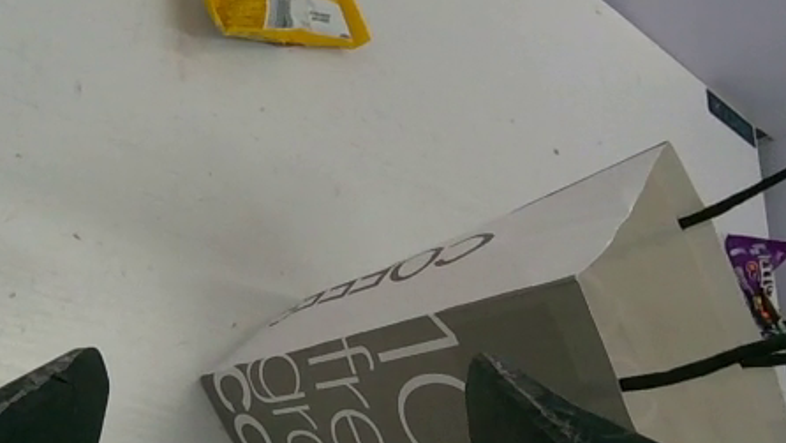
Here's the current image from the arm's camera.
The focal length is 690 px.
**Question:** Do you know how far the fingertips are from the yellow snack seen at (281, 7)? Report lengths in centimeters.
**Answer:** 32.5 centimeters in a straight line.

